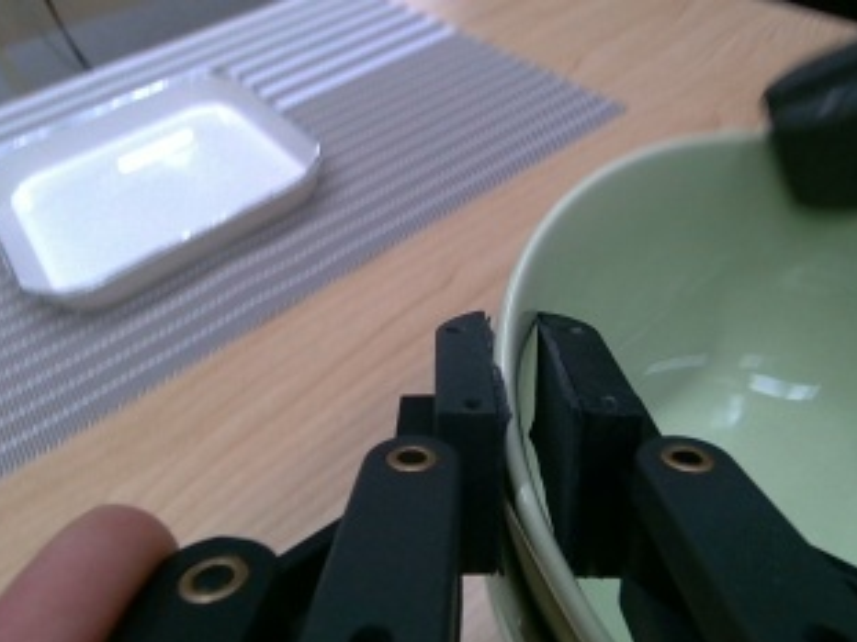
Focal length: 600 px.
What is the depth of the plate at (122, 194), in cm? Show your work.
Actual size ≈ 14.9 cm
Edges: (3, 253), (279, 115)
Size in pixels = √((279 − 3)² + (253 − 115)²) = 309 px
Distance = focal length × actual size / size in pixels = 600 × 14.9 / 309 = 28.9 cm
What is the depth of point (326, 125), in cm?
34.6
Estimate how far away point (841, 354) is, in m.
0.145
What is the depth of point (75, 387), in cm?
23.6
